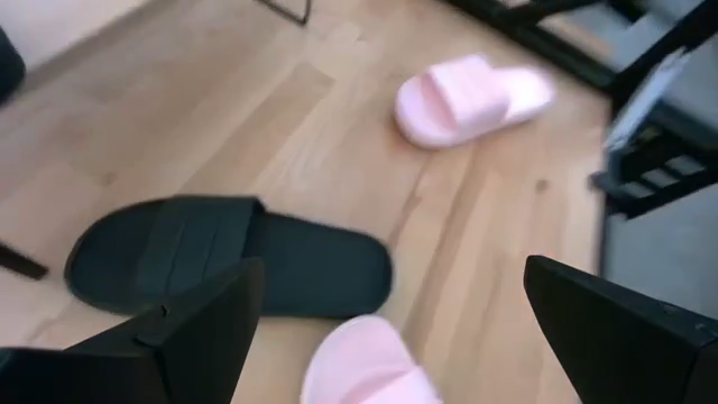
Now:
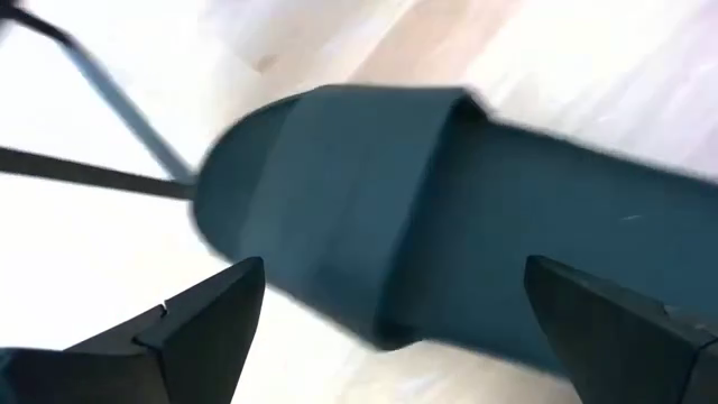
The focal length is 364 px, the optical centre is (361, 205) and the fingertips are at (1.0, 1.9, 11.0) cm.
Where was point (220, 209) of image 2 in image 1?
[98, 271]
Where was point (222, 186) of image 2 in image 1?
[100, 256]
